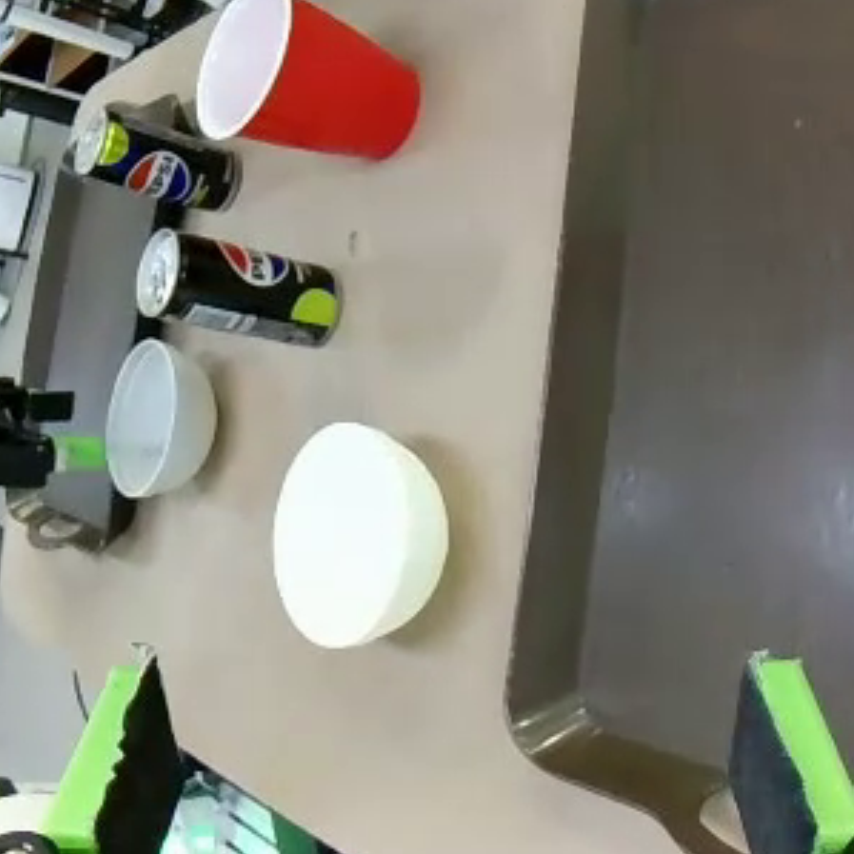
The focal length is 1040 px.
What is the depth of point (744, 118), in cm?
41.6
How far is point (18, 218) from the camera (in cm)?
446.1
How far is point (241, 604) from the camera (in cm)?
66.9
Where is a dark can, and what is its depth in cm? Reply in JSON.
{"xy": [212, 284], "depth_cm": 57.0}
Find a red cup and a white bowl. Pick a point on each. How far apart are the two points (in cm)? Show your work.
Red cup: pixel (289, 75), depth ≈ 53.0 cm
White bowl: pixel (161, 409), depth ≈ 71.6 cm
Gap across the image ≈ 21.6 cm
Depth gap = 71.6 − 53.0 = 18.6 cm
Total distance = √(gap across the image² + depth gap²) = √(21.6² + 18.6²) = 28.5 cm
